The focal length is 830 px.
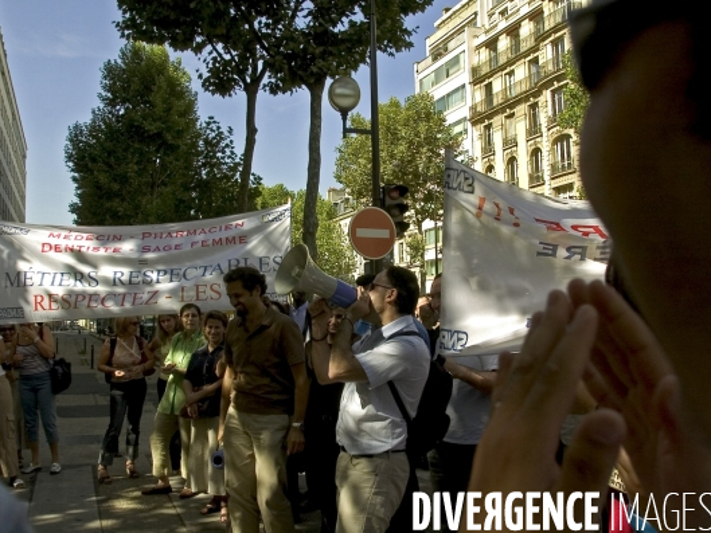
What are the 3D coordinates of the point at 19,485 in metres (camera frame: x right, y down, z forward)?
(-3.01, 1.96, 7.48)

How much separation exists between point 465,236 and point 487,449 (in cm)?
241

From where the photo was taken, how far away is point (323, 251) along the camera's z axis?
62.8 m

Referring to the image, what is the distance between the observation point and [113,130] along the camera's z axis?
33.8 meters

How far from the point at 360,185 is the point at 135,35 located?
26.2 m

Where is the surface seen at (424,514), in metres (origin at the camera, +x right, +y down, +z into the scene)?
(0.07, 0.25, 0.84)

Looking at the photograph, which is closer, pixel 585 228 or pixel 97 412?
pixel 585 228

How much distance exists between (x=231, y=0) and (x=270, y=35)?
2.71ft

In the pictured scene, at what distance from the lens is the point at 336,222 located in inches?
2842

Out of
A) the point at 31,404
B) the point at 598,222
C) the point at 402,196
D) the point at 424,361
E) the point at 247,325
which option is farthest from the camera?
the point at 402,196

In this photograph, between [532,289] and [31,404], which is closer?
[532,289]

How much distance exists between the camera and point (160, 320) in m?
7.90

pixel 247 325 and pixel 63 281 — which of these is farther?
pixel 63 281

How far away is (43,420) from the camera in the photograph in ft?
26.5

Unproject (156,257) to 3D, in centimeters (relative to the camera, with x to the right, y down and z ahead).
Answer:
(-170, -8, 711)

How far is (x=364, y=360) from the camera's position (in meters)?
3.69

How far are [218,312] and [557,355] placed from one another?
21.0 feet

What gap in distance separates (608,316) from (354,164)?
39.7 meters

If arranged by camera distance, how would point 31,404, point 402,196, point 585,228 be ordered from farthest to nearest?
1. point 402,196
2. point 31,404
3. point 585,228

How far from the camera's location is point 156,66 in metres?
35.6

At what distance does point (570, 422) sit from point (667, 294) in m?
0.12

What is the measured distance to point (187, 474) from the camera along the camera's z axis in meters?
7.25

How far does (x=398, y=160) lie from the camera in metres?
37.9
